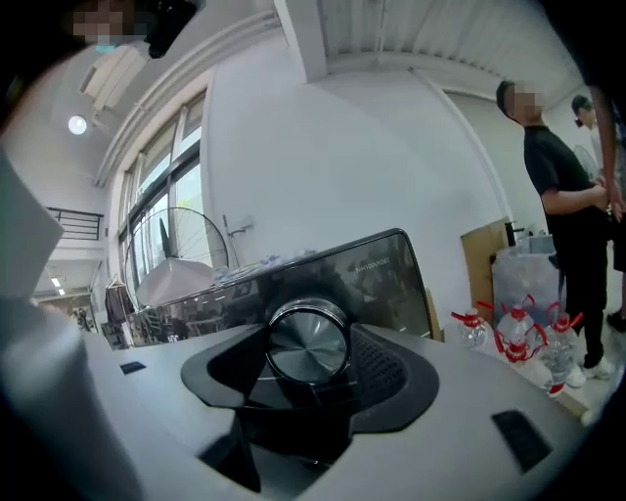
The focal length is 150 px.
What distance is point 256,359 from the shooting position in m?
0.08

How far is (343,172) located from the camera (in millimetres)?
839

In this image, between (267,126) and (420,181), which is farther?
(267,126)

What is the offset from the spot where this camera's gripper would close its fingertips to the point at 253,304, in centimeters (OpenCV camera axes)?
(-4.4, -0.5, 1.6)

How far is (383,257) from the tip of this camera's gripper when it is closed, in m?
0.08

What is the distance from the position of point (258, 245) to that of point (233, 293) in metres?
0.84

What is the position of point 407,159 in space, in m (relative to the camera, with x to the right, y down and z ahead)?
(0.627, -0.600, 0.775)

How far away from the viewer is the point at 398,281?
110mm

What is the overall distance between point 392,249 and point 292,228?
0.81 meters

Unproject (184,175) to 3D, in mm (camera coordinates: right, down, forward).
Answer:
(-1631, -971, 1438)

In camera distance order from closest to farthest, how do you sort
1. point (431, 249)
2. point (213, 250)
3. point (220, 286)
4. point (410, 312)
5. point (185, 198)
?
1. point (410, 312)
2. point (220, 286)
3. point (431, 249)
4. point (213, 250)
5. point (185, 198)

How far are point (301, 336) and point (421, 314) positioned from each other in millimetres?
101

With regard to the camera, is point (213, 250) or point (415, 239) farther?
point (213, 250)

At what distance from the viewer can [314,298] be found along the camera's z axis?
0.330 feet

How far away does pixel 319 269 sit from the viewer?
11.8 centimetres

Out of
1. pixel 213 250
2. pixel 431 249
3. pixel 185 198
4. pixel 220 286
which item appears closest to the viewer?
pixel 220 286

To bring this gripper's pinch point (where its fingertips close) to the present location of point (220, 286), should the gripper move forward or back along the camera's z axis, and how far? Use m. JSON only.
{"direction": "forward", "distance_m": 0.021}

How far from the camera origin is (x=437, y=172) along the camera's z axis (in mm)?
742

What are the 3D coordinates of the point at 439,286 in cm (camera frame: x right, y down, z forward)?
(80.0, 21.9, 74.1)

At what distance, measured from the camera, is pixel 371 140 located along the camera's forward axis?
2.661 feet

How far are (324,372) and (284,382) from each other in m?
0.04

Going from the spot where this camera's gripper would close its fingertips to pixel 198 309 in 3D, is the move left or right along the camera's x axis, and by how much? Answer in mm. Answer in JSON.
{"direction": "left", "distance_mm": 112}

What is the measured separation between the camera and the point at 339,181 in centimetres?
84.3

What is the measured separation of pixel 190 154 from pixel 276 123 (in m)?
1.31

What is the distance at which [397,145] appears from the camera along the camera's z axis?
30.87 inches

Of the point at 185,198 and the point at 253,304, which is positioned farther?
the point at 185,198

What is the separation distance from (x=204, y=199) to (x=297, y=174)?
2.489 ft
